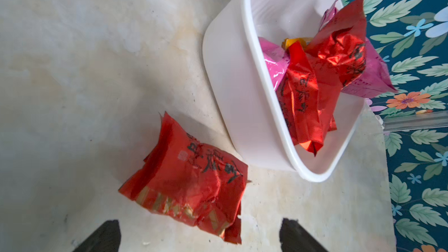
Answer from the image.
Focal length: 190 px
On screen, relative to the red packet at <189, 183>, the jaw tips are lower.
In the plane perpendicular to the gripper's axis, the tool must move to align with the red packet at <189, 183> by 1.0 centimeters left and 0.5 centimeters up.
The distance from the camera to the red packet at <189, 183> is 11.4 centimeters.
